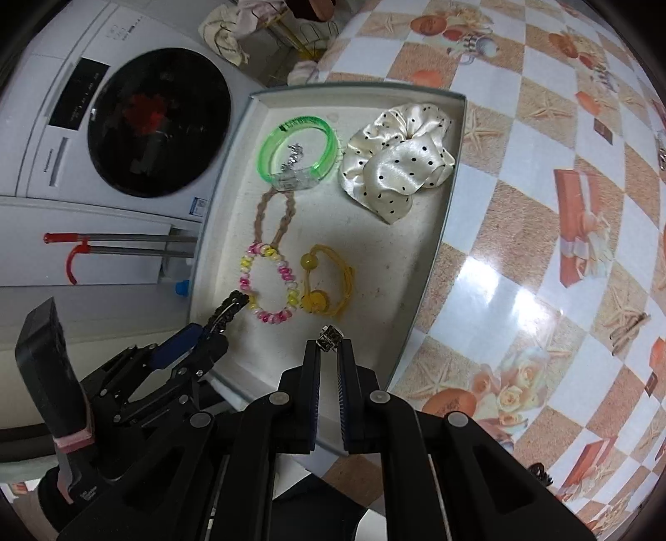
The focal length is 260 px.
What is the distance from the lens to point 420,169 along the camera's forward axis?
13.3 cm

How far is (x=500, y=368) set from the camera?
15.4cm

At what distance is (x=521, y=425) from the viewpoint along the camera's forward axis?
14.1cm

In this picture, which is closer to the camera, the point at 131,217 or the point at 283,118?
the point at 283,118

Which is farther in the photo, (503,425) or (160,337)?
(160,337)

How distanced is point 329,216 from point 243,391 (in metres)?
0.181

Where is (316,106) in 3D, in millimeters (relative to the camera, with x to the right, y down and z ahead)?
(-10, -177, 212)

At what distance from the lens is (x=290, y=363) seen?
0.755ft

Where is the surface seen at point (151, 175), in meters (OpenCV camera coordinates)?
(-0.542, -0.335, 0.607)

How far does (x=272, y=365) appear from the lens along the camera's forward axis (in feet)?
0.788

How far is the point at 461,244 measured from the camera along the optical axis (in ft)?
0.553

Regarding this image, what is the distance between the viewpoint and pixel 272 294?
0.232 meters

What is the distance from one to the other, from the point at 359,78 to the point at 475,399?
0.312 m

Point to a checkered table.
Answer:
(541, 208)

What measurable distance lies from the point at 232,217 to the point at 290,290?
0.111 meters

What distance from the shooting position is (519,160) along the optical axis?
0.142 meters

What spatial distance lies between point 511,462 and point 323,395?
19.1cm

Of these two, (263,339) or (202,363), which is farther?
(263,339)
